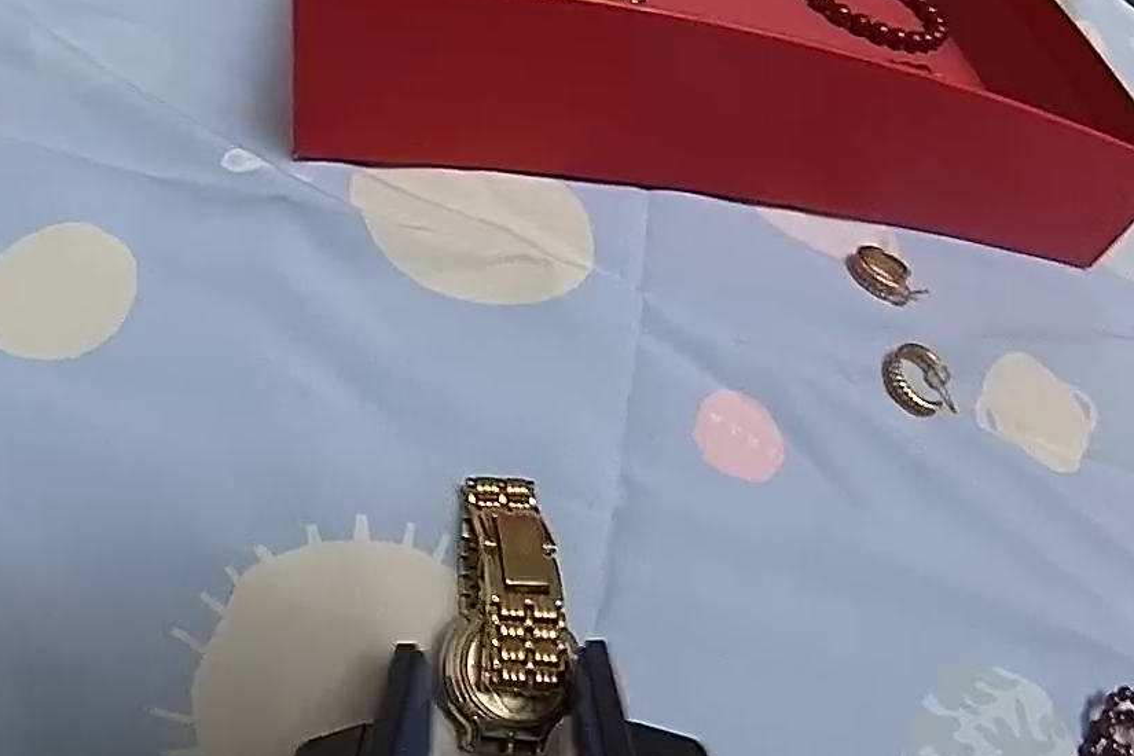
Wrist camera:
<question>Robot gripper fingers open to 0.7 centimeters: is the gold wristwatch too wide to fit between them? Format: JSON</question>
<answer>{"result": true}</answer>
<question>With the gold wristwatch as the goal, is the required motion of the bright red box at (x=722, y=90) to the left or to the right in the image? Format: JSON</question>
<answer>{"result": "left"}</answer>
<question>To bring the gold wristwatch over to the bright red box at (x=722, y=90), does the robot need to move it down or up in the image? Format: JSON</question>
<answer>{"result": "up"}</answer>
